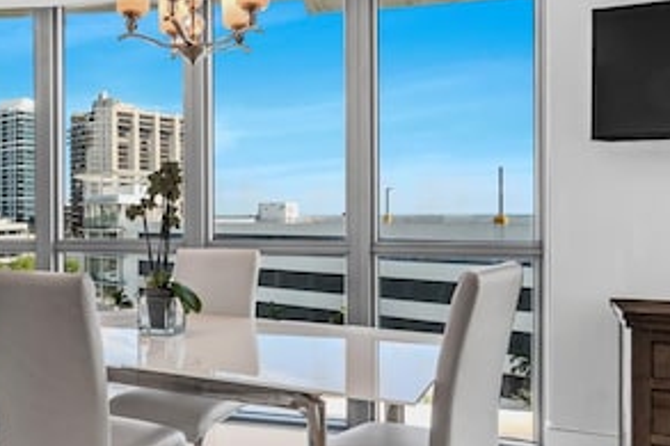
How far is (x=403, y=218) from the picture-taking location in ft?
12.8

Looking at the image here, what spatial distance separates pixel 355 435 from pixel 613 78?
1.94 meters

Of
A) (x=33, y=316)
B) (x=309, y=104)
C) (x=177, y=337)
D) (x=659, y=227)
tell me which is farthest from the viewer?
(x=309, y=104)

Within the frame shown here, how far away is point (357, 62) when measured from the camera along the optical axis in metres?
3.91

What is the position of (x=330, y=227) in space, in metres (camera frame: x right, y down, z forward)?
(-0.04, 0.02, 3.95)

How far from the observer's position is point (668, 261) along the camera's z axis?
11.0 ft

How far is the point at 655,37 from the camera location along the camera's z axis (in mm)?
3226

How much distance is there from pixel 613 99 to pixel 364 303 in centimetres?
148

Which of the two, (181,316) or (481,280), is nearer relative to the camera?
(481,280)

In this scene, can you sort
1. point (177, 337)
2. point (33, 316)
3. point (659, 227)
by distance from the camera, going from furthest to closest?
point (659, 227) → point (177, 337) → point (33, 316)

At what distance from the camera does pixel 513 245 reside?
12.2ft

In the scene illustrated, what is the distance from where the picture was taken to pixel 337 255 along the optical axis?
3.93 meters

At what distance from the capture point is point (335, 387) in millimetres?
1735

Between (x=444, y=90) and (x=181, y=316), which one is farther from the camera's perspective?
(x=444, y=90)

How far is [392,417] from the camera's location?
2509 millimetres

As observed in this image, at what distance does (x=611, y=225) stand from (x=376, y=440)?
175 centimetres

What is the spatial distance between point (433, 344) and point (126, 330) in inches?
40.1

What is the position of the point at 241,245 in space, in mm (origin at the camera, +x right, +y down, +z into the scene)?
(-526, 126, 3989)

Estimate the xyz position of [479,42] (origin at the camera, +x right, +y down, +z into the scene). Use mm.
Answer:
(686, -899, 3830)

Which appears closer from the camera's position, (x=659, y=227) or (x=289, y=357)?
(x=289, y=357)

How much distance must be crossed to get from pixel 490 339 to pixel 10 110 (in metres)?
3.22

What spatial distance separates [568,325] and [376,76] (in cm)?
152

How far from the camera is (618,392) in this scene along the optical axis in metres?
3.43
